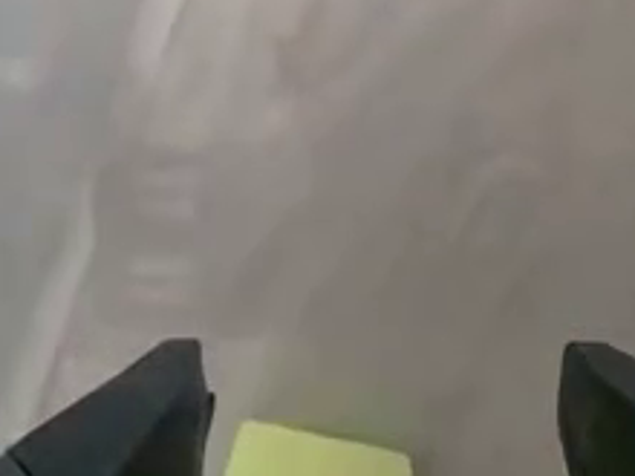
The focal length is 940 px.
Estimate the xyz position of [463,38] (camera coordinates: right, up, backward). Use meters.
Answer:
(0.023, 0.032, -0.152)

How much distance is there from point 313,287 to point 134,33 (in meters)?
0.052

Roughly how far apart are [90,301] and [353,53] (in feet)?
0.204

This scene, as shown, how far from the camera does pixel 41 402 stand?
0.165m

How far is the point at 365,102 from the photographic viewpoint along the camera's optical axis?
0.508 feet

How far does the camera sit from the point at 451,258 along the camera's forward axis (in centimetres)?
15.8

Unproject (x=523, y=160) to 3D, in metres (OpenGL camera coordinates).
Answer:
(0.034, 0.013, -0.155)

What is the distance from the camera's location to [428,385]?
16.2cm

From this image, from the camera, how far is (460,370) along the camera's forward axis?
162 mm

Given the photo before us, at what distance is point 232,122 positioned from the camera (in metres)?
0.156

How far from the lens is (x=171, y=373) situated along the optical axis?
96mm

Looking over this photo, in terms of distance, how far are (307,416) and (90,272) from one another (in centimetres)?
4.5

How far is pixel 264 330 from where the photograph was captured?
0.162 metres

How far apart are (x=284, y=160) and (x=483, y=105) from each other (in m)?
0.034

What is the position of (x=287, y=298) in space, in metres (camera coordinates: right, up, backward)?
(-0.005, -0.010, -0.161)

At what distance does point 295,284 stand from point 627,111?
61mm

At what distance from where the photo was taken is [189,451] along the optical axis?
95 mm

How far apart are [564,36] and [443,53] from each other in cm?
1.9
